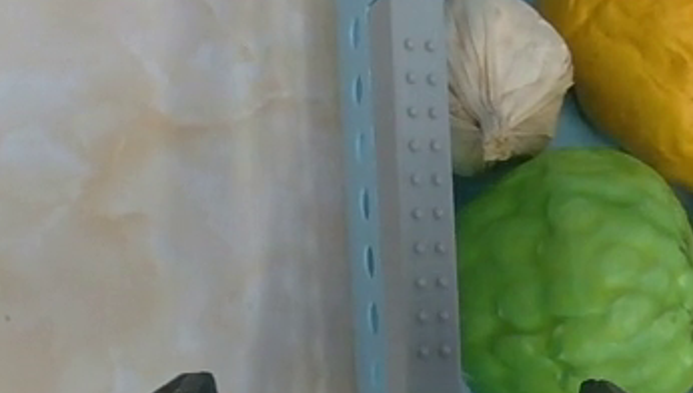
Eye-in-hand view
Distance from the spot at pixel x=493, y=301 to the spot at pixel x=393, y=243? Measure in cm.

I'd say 5 centimetres.

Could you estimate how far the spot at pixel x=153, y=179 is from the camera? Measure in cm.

Estimated at 23 centimetres.

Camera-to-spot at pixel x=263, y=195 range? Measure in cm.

Somewhere near 24 centimetres.

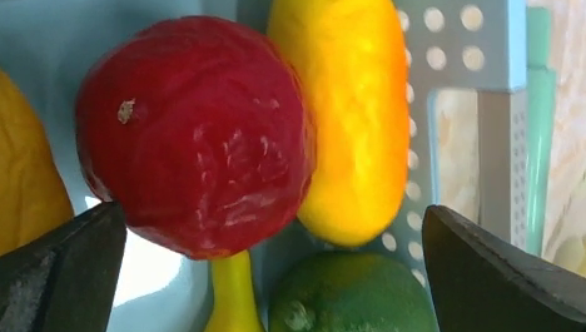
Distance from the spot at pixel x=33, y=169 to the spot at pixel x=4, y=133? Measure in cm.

I'd say 1 centimetre.

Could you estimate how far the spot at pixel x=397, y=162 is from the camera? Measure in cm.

Estimated at 20 centimetres.

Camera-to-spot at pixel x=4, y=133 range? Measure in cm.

Somewhere near 12 centimetres.

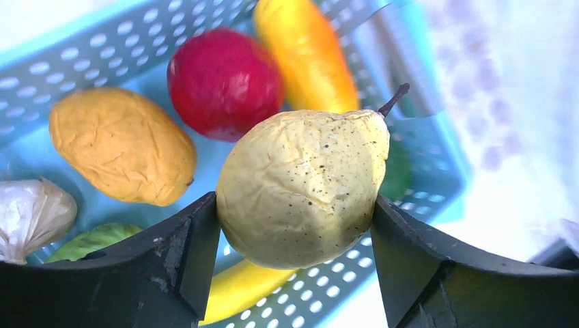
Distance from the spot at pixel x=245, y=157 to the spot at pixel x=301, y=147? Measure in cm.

I'd say 2 centimetres.

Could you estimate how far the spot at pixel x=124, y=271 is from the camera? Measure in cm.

Estimated at 6 centimetres.

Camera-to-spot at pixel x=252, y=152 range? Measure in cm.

Somewhere near 12 centimetres.

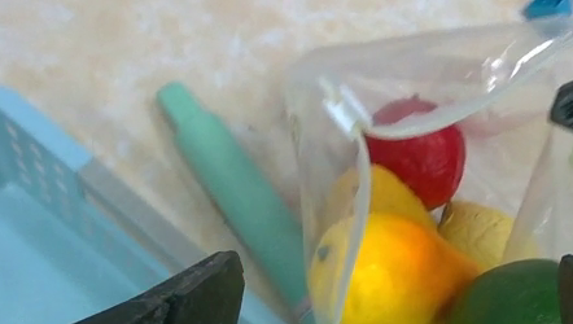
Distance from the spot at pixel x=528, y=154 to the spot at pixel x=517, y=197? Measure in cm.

I'd say 4 centimetres.

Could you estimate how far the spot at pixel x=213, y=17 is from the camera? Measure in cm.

Estimated at 44 centimetres.

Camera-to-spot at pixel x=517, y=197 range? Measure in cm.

Somewhere near 42 centimetres.

